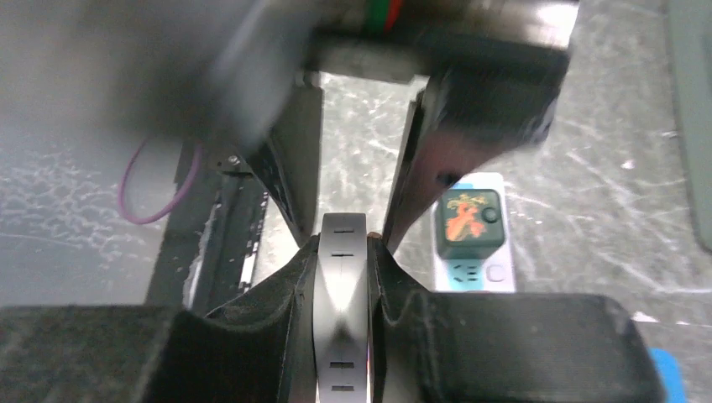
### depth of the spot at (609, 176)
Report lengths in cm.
43.2 cm.

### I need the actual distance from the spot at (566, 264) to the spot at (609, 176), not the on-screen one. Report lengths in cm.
12.6 cm.

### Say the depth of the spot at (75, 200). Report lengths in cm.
46.6 cm.

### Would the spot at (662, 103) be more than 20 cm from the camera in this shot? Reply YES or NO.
YES.

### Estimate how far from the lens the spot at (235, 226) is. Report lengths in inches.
17.3 in.

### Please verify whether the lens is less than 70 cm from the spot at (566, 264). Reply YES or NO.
YES.

